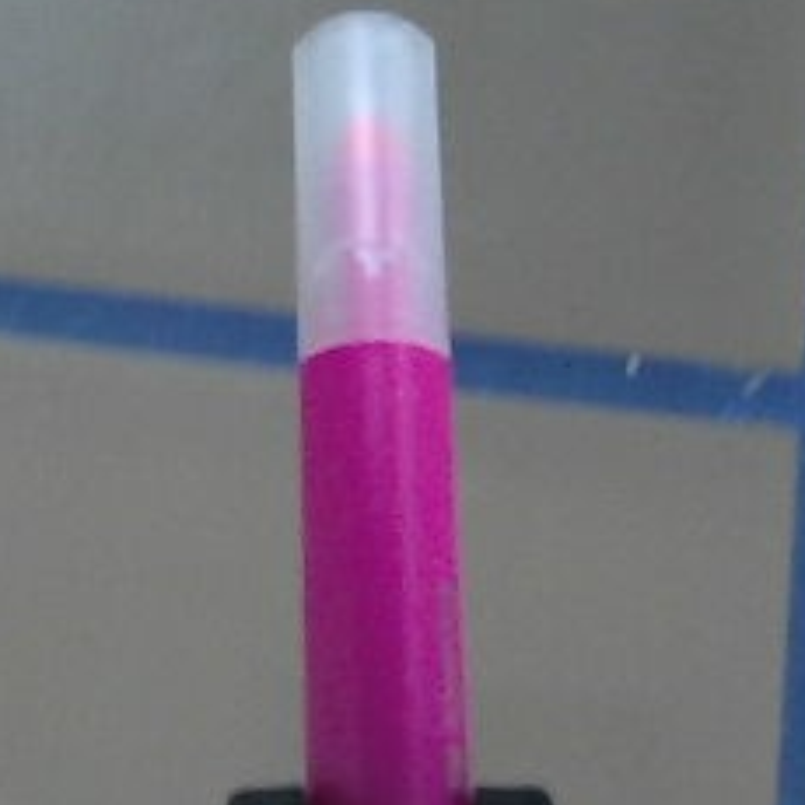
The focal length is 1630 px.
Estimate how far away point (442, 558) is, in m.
0.16
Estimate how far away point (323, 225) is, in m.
0.17
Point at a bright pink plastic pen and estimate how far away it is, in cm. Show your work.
Location: (383, 617)
Endpoints: (305, 586), (455, 580)
Size in pixels = √((455 − 305)² + (586 − 580)²) = 150 px
Actual size ≈ 1.5 cm
Distance from the camera = focal length × actual size / size in pixels = 1630 × 1.5 / 150 = 16.3 cm
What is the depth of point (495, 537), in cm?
27.5
